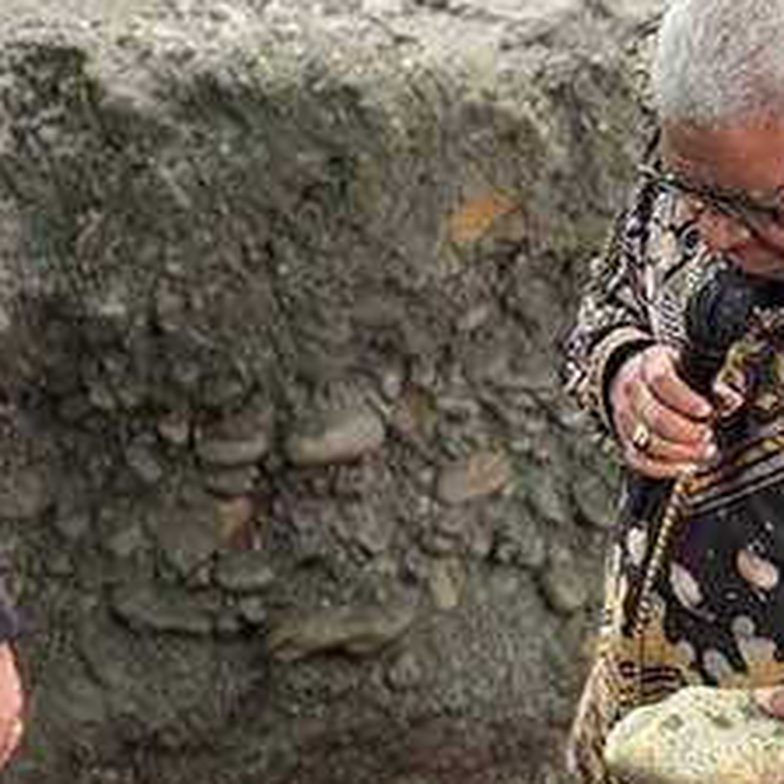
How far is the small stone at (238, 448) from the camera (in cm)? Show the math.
Opposite edges: (196, 455), (270, 446)
Real size ≈ 13.0 cm
Size in the image = √((270 - 196)² + (455 - 446)²) = 75 px
Focal length ≈ 2050 px
Distance = focal length × real size / size in the image = 2050 × 13.0 / 75 = 355.3 cm
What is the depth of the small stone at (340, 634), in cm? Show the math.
Opposite edges: (264, 638), (412, 624)
Real size ≈ 26.8 cm
Size in the image = √((412 - 264)² + (638 - 624)²) = 149 px
Distance = focal length × real size / size in the image = 2050 × 26.8 / 149 = 368.7 cm
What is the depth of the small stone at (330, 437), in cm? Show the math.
Opposite edges: (286, 451), (385, 429)
Real size ≈ 17.7 cm
Size in the image = √((385 - 286)² + (451 - 429)²) = 101 px
Distance = focal length × real size / size in the image = 2050 × 17.7 / 101 = 359.3 cm
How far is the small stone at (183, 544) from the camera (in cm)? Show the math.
Opposite edges: (156, 540), (223, 540)
Real size ≈ 11.9 cm
Size in the image = 223 - 156 = 67 px
Distance = focal length × real size / size in the image = 2050 × 11.9 / 67 = 364.1 cm
